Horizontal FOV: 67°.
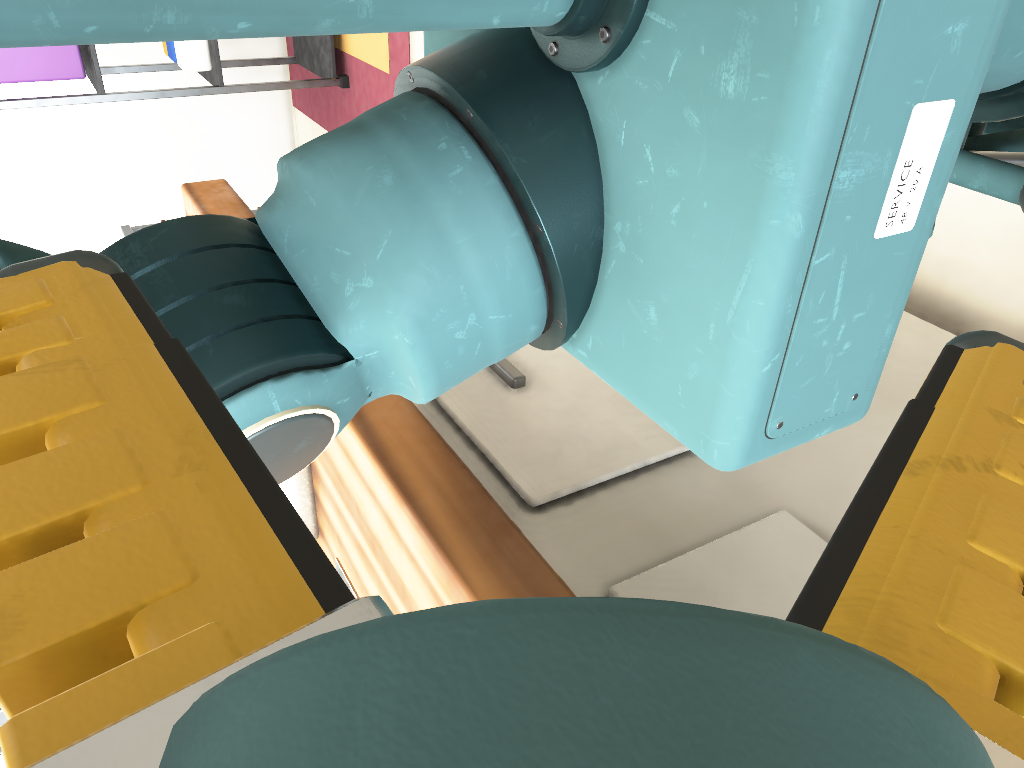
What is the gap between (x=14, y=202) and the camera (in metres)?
3.21

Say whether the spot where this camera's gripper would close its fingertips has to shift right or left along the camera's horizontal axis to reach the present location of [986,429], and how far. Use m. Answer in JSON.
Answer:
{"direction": "right", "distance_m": 0.052}

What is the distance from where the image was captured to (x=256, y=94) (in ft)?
11.43

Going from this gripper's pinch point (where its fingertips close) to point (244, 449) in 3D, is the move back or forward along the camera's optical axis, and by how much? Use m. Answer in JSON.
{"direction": "back", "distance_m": 0.038}

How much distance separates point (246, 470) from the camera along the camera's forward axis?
78 millimetres

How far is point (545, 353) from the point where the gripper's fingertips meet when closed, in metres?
0.71

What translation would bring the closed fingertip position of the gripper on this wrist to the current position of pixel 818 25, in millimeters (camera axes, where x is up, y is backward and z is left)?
(110, -123, -91)

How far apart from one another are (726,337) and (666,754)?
0.28m

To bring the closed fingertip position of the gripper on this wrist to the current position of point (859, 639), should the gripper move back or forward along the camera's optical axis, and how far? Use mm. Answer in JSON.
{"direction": "back", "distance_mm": 51}

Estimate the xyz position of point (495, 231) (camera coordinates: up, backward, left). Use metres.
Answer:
(0.068, -0.347, 0.007)

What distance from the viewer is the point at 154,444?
2.99 inches

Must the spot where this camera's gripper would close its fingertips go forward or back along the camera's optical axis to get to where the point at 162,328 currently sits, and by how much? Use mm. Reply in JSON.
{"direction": "back", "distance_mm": 24}

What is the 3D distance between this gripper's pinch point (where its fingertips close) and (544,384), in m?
0.65

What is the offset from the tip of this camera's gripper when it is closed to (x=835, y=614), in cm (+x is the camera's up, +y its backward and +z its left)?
(-2.2, 4.7, -2.6)

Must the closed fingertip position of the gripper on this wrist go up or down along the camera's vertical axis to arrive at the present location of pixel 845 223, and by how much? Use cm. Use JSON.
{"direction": "up", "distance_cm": 5.7}

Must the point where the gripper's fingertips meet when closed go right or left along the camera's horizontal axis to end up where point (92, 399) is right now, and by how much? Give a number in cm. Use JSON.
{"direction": "left", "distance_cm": 4.7}

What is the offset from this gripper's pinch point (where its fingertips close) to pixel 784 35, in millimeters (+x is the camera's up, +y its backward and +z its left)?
(111, -132, -84)

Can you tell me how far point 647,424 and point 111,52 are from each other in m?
3.27

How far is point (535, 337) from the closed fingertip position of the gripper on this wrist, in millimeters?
290
